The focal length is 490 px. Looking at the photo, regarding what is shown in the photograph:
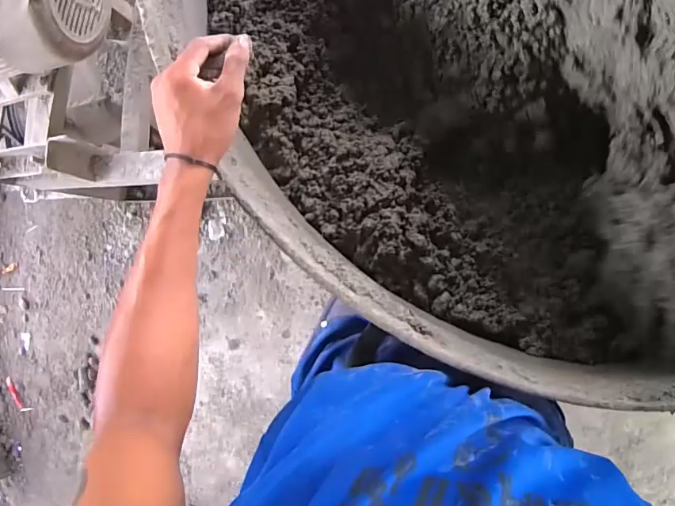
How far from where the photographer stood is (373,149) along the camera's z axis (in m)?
0.65

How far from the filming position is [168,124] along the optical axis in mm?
382

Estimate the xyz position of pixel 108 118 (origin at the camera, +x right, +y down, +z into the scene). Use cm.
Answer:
(-63.9, -34.6, 121.0)

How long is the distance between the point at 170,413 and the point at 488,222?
0.47 m

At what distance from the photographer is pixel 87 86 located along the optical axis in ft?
3.72

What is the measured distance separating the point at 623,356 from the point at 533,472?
1.175 feet

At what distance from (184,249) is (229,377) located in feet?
4.18

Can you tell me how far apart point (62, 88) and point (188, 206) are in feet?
2.43

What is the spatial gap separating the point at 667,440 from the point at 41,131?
2084 mm

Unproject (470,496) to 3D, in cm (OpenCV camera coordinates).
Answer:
(6.8, 13.7, 24.1)

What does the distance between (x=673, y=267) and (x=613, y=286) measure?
8.4cm

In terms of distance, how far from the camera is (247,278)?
61.45 inches

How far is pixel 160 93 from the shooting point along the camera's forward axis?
1.220 ft

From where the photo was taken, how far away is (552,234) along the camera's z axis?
0.62m

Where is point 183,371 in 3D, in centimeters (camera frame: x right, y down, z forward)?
(-12.5, 9.7, 37.5)

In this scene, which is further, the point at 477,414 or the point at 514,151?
the point at 514,151

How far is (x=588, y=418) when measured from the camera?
4.459ft

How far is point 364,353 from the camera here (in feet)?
1.65

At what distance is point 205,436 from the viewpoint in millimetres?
1621
